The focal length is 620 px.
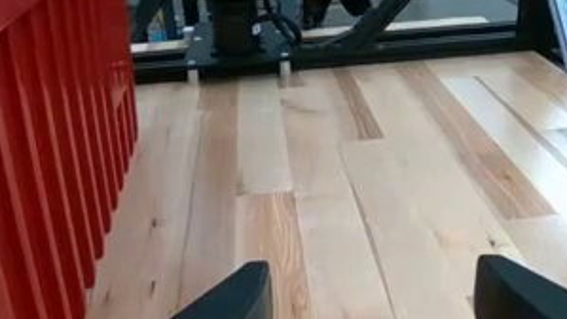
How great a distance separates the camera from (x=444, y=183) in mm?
473

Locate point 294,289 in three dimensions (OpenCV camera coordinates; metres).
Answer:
(0.007, 0.078, 0.365)

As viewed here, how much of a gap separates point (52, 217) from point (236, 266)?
0.433ft

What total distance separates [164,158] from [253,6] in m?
0.25

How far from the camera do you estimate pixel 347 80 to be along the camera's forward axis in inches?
27.84

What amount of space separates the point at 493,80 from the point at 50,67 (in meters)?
0.52

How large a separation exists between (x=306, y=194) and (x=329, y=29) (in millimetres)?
404

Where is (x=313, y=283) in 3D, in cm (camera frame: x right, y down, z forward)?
(1.9, 7.5, 37.0)

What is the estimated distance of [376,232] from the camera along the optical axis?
1.362ft

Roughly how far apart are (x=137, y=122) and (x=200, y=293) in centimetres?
27.5

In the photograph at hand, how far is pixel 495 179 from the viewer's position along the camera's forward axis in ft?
1.54

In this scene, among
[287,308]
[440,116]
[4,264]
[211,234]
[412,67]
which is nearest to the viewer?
[4,264]

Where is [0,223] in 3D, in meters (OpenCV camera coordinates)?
(-0.102, 0.023, 0.229)

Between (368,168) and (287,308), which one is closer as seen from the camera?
(287,308)

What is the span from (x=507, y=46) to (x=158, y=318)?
0.60m

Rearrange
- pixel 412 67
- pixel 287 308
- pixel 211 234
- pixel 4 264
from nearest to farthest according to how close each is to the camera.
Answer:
pixel 4 264, pixel 287 308, pixel 211 234, pixel 412 67

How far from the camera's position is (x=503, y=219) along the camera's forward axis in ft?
1.37

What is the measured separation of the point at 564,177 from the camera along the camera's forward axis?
463mm

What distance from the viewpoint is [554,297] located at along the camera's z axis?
84 millimetres

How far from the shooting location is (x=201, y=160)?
1.778 feet

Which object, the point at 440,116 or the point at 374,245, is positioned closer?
the point at 374,245

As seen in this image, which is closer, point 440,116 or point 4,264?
point 4,264

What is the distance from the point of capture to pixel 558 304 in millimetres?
81
